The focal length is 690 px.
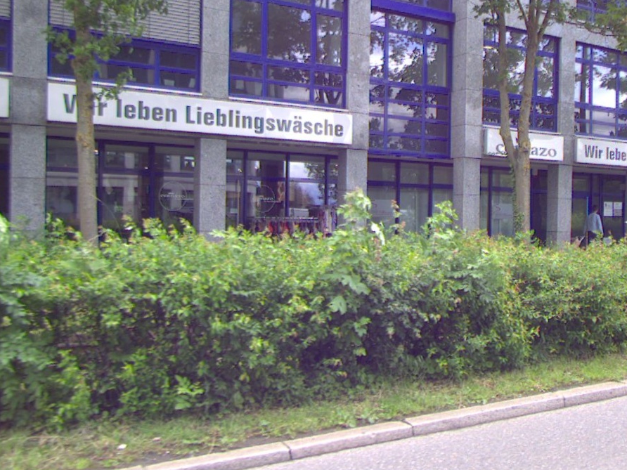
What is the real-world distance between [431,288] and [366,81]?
41.9 ft

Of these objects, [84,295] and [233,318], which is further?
[233,318]

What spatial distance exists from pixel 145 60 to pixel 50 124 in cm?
236

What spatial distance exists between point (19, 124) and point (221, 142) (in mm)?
4103

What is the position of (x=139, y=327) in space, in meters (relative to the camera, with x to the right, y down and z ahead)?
(-1.24, 0.63, 5.06)

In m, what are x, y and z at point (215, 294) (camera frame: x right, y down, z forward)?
(-0.71, 0.41, 5.09)

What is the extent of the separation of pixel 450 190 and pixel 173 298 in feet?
49.4

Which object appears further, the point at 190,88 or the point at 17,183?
the point at 190,88

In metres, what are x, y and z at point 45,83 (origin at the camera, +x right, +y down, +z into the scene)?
(-5.16, -2.83, 13.62)

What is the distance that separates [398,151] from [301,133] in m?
3.53

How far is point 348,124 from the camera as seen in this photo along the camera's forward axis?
1711 cm

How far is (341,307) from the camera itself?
18.4 ft

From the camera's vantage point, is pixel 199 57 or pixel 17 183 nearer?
pixel 17 183

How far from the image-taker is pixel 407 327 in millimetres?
5888

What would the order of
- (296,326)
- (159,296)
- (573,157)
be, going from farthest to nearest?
1. (573,157)
2. (296,326)
3. (159,296)

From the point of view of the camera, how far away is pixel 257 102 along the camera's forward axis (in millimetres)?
15867

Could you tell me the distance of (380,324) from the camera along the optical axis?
18.9 feet

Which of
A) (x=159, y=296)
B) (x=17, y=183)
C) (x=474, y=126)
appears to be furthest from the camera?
(x=474, y=126)

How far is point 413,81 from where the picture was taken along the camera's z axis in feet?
68.8

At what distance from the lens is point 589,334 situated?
7.20m

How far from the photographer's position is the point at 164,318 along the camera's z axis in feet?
17.4

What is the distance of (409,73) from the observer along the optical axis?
21356 millimetres

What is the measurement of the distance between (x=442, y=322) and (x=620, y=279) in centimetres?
218
